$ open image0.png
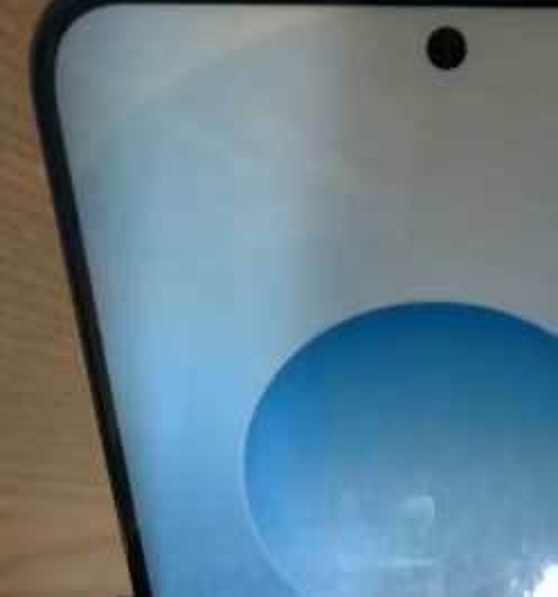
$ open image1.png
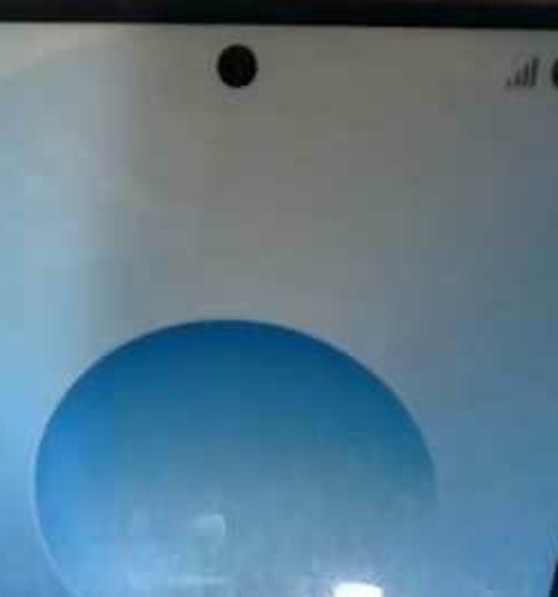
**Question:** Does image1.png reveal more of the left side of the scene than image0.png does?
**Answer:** no

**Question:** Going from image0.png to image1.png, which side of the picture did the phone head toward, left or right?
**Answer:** left

